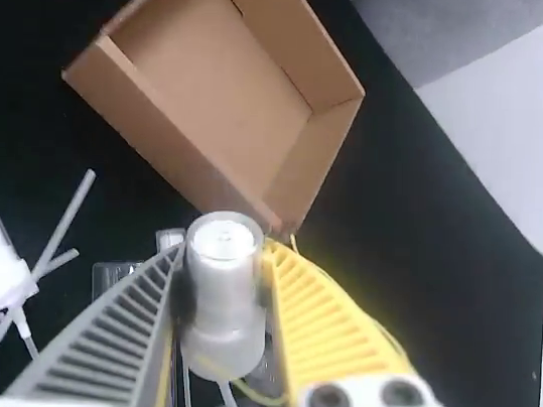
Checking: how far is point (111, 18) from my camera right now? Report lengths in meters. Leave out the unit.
0.278
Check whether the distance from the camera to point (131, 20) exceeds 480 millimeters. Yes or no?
No
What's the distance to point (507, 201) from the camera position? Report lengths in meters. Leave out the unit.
0.695
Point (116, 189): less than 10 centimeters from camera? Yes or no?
No
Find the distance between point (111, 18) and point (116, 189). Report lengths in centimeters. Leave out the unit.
10.8
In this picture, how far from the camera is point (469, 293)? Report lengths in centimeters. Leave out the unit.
52.2
